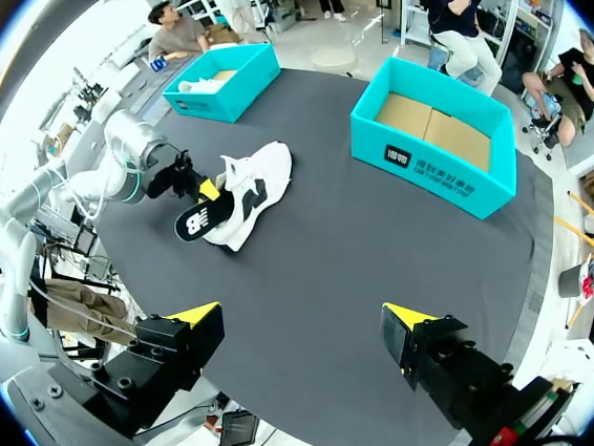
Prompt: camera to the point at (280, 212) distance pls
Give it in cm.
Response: I'd estimate 50.7 centimeters.

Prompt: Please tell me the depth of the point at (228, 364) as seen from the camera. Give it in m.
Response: Close to 0.417 meters.

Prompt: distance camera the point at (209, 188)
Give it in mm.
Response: 430 millimeters.

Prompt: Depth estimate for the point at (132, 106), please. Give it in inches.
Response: Estimated at 41.4 inches.

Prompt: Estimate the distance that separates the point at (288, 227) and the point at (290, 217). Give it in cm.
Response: Looks like 2.3 centimeters.

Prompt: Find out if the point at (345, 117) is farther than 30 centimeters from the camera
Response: yes

